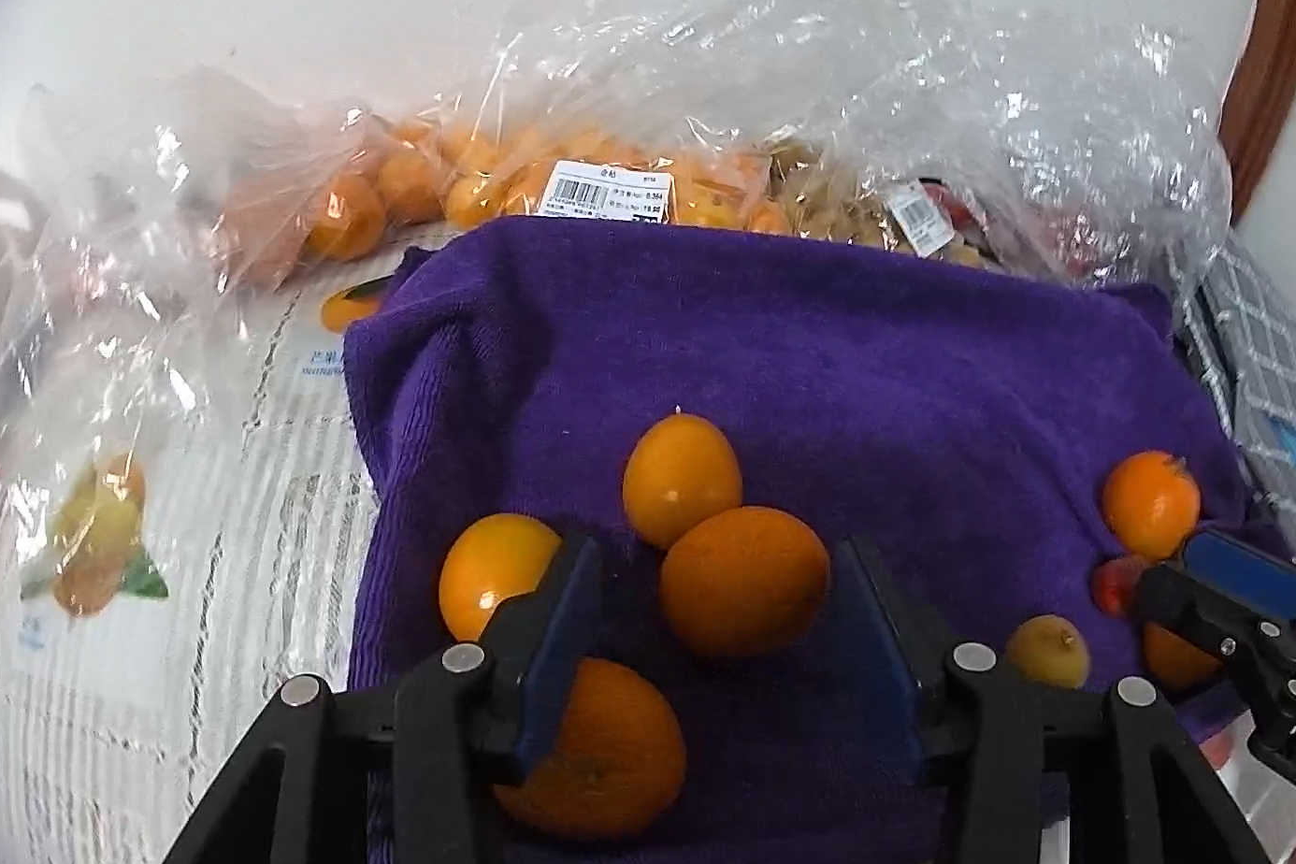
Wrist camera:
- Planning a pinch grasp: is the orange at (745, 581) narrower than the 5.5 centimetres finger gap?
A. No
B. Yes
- B. Yes
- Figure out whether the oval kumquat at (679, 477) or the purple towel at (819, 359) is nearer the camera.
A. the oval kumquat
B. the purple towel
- A. the oval kumquat
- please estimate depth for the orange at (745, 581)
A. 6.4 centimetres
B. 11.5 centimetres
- B. 11.5 centimetres
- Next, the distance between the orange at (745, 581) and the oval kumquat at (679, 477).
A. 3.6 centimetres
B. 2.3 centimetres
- A. 3.6 centimetres
